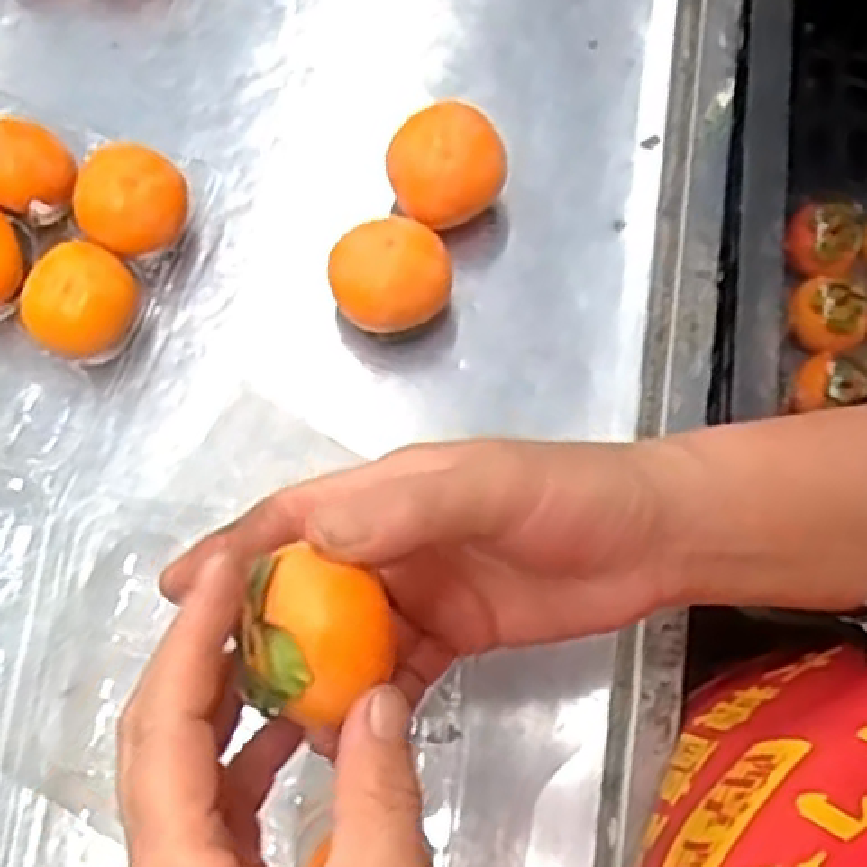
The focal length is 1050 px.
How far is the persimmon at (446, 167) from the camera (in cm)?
48.0
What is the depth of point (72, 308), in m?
0.44
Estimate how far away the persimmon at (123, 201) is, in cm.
48.0
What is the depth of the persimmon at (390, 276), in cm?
47.3
